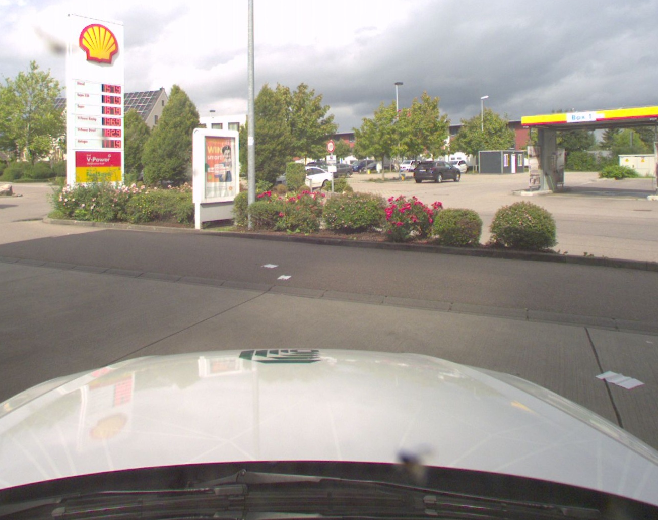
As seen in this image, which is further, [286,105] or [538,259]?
[286,105]

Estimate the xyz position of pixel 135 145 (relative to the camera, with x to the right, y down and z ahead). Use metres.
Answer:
(-14.96, -8.51, 35.38)

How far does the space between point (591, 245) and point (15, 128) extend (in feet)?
206

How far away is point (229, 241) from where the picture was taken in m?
10.6

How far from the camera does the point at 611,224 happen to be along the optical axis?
14160 mm

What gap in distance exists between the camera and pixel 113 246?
32.7ft

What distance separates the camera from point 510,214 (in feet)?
28.9

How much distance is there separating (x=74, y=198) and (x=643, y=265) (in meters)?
14.1

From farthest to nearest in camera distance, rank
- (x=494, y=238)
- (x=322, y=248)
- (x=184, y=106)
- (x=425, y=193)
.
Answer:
(x=184, y=106) > (x=425, y=193) > (x=322, y=248) > (x=494, y=238)

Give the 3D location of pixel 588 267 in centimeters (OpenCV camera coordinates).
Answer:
(376, 5, 782)

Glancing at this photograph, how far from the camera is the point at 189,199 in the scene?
14.0 metres

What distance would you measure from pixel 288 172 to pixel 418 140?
19036mm

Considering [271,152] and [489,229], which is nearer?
[489,229]

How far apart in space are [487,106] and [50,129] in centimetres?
5347

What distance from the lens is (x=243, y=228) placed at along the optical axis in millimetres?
12700

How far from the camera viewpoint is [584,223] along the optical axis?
47.3 ft

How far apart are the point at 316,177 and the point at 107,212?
1724 cm

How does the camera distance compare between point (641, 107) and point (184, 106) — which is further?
point (184, 106)

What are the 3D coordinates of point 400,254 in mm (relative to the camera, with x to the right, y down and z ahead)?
(1222, -128, 8931)

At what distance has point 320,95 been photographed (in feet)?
99.4

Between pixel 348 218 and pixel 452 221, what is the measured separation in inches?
86.8

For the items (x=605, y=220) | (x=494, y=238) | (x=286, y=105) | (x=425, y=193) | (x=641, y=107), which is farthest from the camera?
(x=286, y=105)

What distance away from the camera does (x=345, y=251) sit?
9.18 metres
